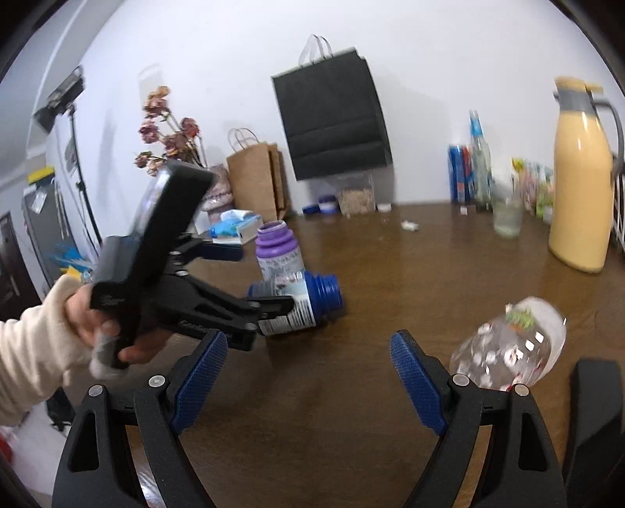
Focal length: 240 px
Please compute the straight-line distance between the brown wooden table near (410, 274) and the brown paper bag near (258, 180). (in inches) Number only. 21.9
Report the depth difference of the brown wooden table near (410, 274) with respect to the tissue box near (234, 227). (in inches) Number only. -10.9
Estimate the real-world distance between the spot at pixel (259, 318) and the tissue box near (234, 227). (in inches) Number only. 18.5
